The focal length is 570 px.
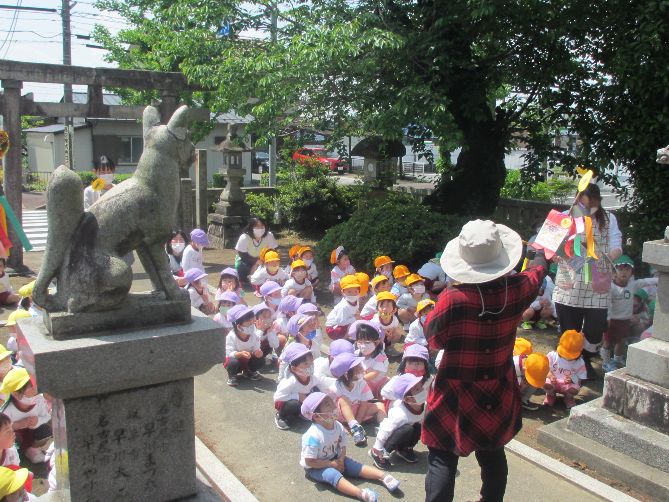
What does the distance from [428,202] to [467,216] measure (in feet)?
3.85

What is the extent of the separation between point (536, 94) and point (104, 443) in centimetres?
897

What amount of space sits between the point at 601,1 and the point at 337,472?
7908mm

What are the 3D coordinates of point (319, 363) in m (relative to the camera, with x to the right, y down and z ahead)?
(-0.13, 1.02, 5.15)

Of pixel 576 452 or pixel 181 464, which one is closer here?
pixel 181 464

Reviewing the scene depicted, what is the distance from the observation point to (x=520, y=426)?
133 inches

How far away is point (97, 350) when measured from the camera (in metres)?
2.54

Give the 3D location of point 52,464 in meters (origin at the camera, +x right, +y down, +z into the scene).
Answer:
(-1.79, 1.35, 3.60)

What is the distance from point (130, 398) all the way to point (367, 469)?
199 cm

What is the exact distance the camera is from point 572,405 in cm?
523

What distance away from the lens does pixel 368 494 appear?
3.80m

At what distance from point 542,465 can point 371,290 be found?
4.03 metres

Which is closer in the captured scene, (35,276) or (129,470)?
(129,470)

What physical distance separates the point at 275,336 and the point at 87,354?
358 cm

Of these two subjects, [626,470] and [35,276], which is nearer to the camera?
[626,470]

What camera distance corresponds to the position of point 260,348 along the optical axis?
5.92 metres

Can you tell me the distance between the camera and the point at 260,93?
8.51 meters

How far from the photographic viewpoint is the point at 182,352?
108 inches

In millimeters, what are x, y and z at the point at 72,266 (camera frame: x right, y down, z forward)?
(-1272, 75, 2746)

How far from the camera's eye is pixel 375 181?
12.7m

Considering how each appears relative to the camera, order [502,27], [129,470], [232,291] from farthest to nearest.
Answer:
1. [502,27]
2. [232,291]
3. [129,470]

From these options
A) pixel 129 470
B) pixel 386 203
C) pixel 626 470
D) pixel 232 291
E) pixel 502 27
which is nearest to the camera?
pixel 129 470

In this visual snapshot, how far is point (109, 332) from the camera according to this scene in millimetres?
2741
